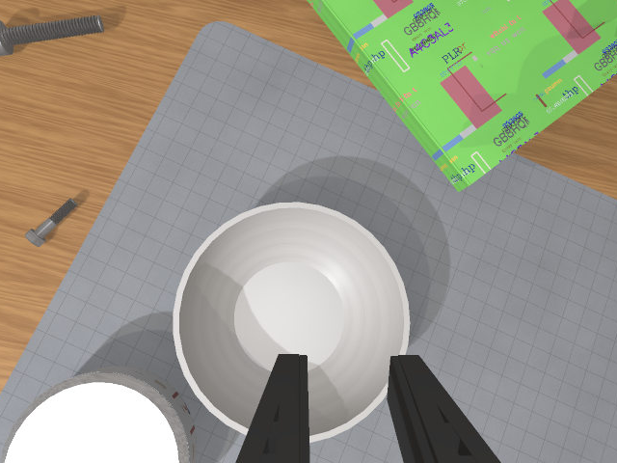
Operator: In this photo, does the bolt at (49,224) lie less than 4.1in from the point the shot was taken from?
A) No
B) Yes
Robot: A
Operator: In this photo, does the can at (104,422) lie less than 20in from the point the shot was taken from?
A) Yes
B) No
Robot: A
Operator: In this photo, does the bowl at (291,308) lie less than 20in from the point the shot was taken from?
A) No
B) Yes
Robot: B
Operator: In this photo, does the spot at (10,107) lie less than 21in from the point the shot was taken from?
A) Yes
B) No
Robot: A
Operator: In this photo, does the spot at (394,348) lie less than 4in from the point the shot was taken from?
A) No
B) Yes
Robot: A
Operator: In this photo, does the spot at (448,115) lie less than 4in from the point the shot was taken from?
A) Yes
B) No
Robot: B
